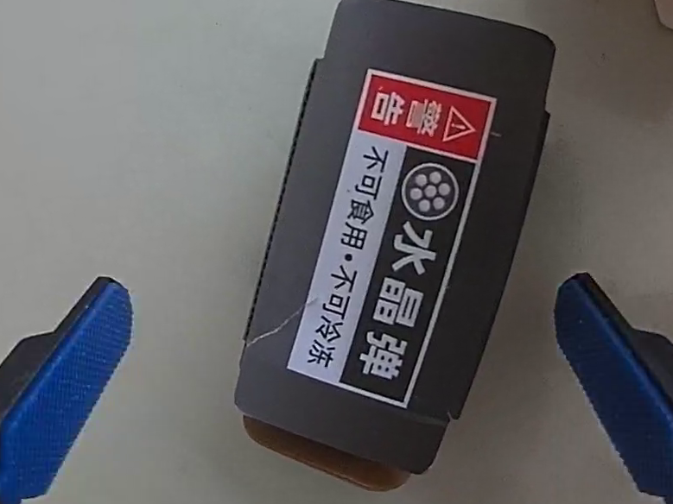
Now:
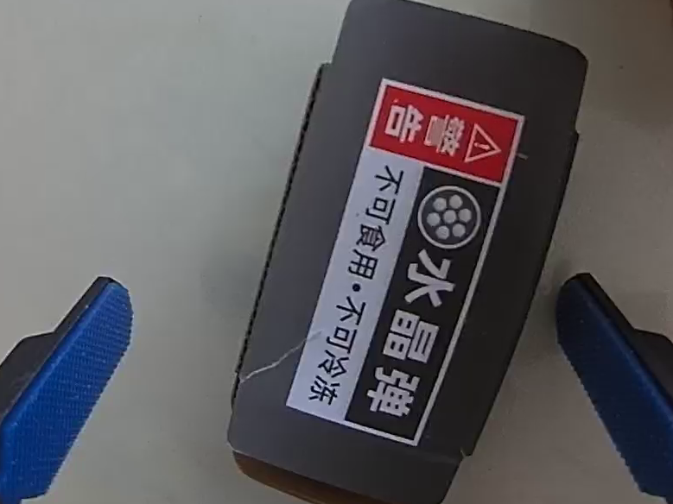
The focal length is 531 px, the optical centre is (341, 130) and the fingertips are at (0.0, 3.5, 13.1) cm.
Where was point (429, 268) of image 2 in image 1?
[413, 239]
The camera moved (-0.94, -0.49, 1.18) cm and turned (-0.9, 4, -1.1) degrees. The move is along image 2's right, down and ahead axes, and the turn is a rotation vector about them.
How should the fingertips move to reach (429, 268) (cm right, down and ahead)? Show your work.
Same point in image 1: (413, 239)
Lens distortion: small
Without the rotation = (413, 239) rotated by (0.9, -4, 1.1) degrees = (373, 231)
Parallax in x = 373 − 429 = -56 px
Pixels from centre = 373 − 341 = 32 px
Depth = (focal length × move right − pixels from centre × move ahead) ÷ parallax = (531 × (-0.94) − 32 × 1.18) ÷ (-56) = (-499.14 − 37.76) ÷ (-56) = -536.9 ÷ (-56) = 9.6 cm
Right of the camera = (x − centre x) × depth ÷ focal length = (429 − 341) × 9.6 ÷ 531 = 1.6 cm
Down from the camera = (y − centre y) × depth ÷ focal length = (268 − 130) × 9.6 ÷ 531 = 2.5 cm
Offset = (right, down, depth) − fingertips = (1.6, 2.5, 9.6) − (0.0, 3.5, 13.1) = (1.6, -1.0, -3.5) cm
If I closed now, would that point be between the fingertips? maybe
